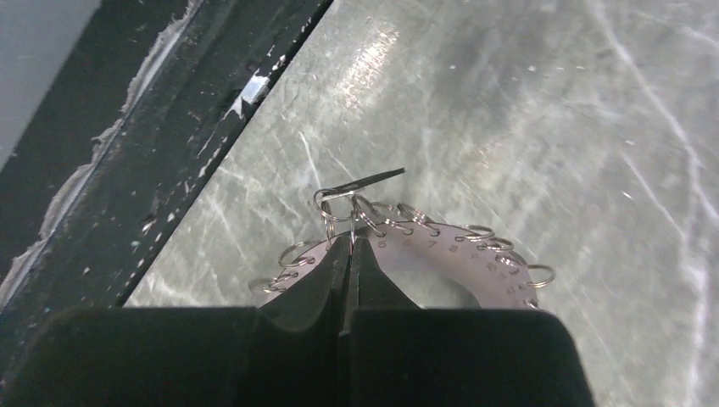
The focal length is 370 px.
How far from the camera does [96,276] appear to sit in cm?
24.8

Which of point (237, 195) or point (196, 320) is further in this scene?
point (237, 195)

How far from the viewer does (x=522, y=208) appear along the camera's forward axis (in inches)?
8.45

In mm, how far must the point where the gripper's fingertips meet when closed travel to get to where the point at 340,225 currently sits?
79

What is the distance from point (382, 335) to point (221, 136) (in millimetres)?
227

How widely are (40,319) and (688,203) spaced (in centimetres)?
42.0

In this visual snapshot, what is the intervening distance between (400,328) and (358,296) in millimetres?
56

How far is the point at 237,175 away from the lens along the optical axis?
0.23 m

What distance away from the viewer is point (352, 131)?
22.3 cm

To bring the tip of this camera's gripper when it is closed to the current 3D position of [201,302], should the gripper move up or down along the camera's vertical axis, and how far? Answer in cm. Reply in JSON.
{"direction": "down", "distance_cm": 4.8}

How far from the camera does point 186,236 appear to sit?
240mm

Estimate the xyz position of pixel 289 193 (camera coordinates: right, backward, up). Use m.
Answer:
(-0.048, -0.230, 0.005)

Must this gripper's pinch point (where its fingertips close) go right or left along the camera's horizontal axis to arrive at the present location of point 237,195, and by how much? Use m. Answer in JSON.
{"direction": "left", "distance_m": 0.076}

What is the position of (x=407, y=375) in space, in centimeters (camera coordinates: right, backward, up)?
(0.3, -3.0, -1.4)

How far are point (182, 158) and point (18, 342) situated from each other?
18.2 centimetres

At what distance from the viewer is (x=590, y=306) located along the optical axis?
0.21 metres

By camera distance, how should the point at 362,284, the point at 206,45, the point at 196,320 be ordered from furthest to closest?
the point at 206,45 > the point at 362,284 > the point at 196,320

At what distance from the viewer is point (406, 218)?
0.22 m

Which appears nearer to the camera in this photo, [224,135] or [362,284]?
[362,284]

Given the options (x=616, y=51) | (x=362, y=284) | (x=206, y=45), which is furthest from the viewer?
(x=206, y=45)

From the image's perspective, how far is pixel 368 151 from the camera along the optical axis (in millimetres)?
223

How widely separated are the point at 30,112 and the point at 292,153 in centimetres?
18.0

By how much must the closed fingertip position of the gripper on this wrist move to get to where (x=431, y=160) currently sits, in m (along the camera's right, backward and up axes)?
(0.044, -0.070, 0.043)

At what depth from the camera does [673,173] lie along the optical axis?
0.20 metres

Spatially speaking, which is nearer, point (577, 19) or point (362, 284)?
point (362, 284)

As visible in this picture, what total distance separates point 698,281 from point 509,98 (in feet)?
0.49

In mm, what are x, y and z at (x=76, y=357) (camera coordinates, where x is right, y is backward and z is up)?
(-24, -31, -13)
